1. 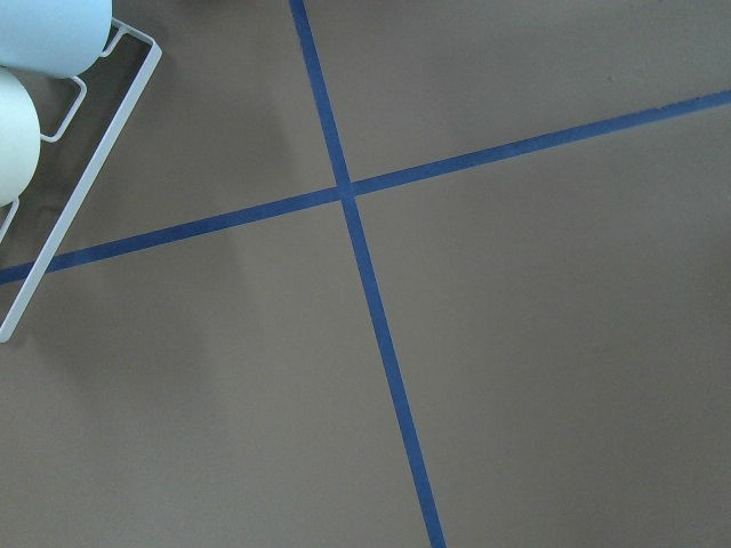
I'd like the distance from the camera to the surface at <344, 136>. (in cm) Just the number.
36.6
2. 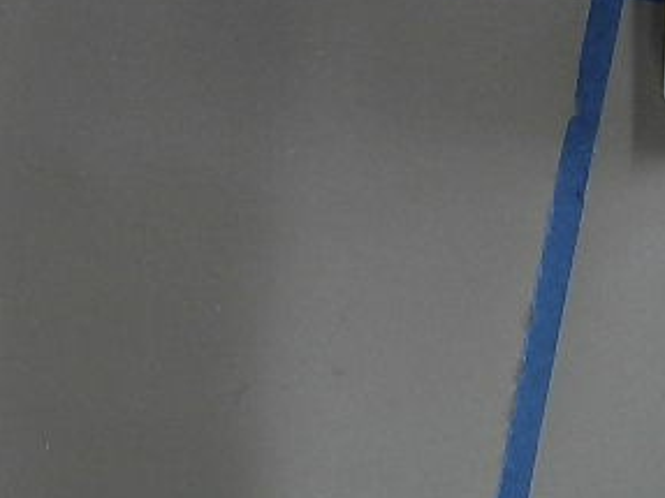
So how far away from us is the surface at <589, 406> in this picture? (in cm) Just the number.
34.6
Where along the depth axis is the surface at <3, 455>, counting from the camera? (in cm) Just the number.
35.3
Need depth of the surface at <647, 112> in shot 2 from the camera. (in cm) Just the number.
33.8
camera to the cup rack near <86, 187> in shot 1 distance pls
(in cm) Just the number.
35.4
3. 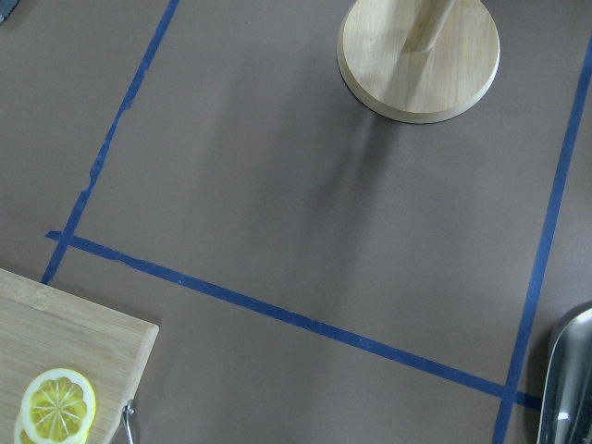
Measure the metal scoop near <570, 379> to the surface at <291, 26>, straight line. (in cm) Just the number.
39.0
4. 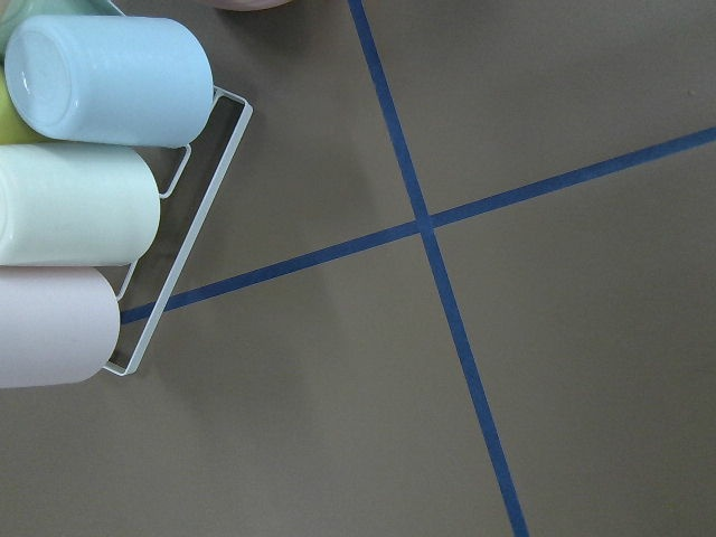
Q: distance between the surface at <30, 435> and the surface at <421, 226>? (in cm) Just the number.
33.9
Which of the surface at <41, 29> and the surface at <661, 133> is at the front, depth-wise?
surface at <41, 29>
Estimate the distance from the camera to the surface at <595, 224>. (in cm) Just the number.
36.4
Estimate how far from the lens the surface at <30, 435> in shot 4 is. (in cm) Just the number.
40.0
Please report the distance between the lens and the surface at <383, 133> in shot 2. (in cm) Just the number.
34.0
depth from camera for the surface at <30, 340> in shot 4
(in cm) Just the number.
26.6
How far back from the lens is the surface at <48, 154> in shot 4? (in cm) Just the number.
26.3
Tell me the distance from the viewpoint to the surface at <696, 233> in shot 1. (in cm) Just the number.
37.4
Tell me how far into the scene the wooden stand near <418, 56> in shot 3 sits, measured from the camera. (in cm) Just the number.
39.4
